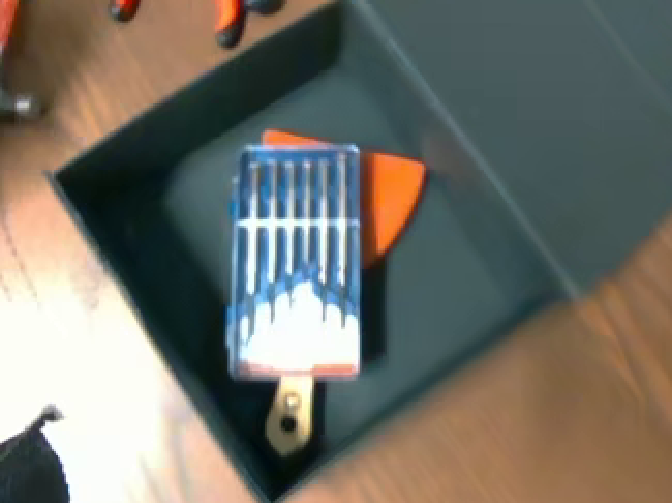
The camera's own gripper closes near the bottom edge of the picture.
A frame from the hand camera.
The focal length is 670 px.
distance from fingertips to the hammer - 0.39 meters
